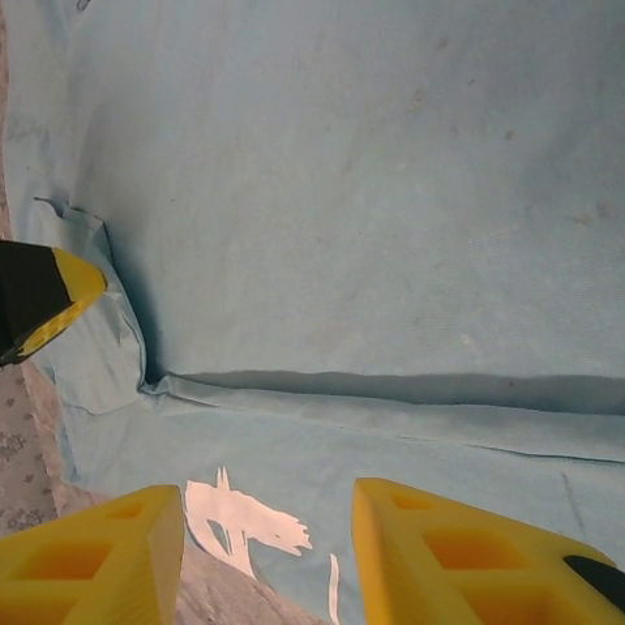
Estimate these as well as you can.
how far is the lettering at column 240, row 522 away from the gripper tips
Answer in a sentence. The lettering at column 240, row 522 lies roughly 22.4 centimetres from the fingertips.
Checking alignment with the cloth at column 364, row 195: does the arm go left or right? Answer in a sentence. To line up with the cloth at column 364, row 195, the gripper must shift right.
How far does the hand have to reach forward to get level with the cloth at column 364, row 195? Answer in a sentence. In the pointing direction, the distance still to close between the jaws and the cloth at column 364, row 195 is 11.3 centimetres.
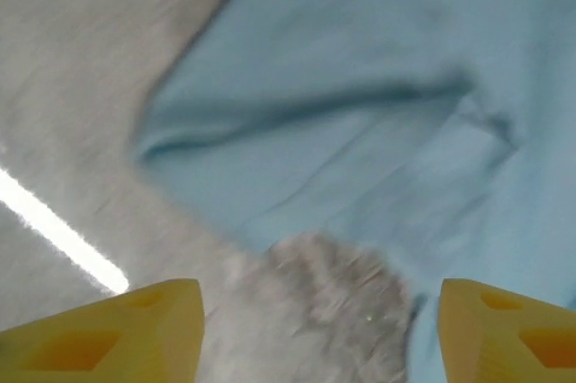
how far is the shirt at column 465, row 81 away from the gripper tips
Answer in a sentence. The shirt at column 465, row 81 lies roughly 14.8 centimetres from the fingertips.
